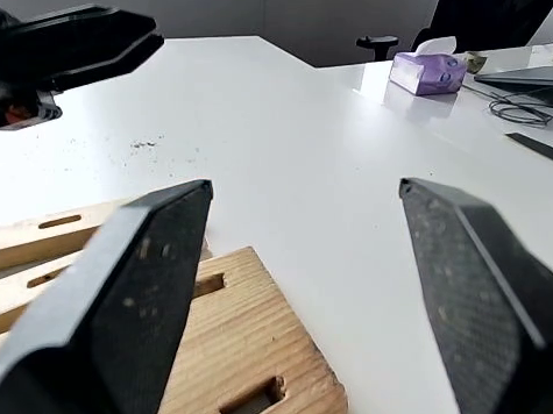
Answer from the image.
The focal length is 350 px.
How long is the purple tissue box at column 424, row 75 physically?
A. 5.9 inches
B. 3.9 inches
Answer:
A.
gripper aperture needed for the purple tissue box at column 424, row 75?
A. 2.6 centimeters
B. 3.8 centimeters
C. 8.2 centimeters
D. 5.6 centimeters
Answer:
C.
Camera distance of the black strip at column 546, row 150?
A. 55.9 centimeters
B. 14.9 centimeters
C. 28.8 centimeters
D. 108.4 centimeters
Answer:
A.
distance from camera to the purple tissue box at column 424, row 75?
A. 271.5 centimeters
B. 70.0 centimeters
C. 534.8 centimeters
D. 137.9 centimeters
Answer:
B.
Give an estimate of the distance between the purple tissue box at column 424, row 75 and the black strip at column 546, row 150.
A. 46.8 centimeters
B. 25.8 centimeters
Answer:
B.
